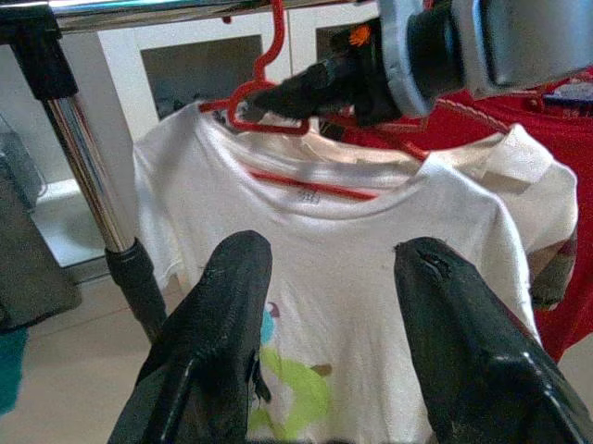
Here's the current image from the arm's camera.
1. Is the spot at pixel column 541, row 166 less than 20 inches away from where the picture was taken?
Yes.
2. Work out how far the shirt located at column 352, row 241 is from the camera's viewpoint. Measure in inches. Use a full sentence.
Relative to the camera, the shirt located at column 352, row 241 sits at a depth of 14.0 inches.
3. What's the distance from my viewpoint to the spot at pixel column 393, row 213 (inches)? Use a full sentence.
The distance from the camera to the spot at pixel column 393, row 213 comes out to 13.1 inches.
